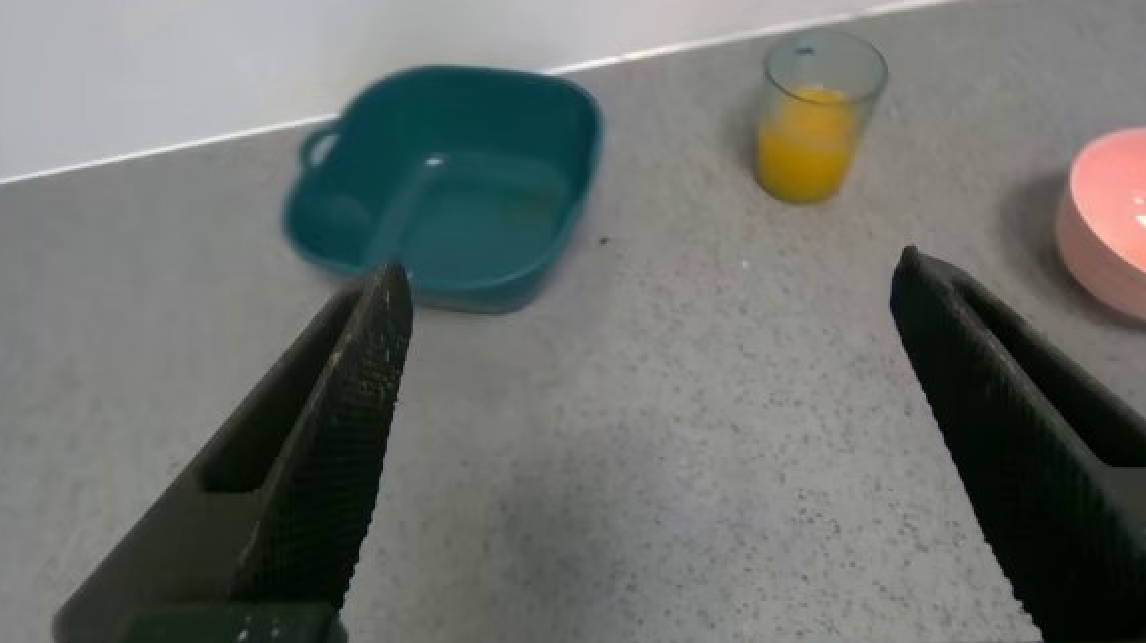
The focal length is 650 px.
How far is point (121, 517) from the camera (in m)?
0.42
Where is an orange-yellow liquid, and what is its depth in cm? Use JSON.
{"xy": [808, 133], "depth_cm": 46.1}
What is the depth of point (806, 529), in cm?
38.7
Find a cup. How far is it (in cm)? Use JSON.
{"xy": [826, 67], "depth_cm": 48.9}
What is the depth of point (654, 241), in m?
0.51
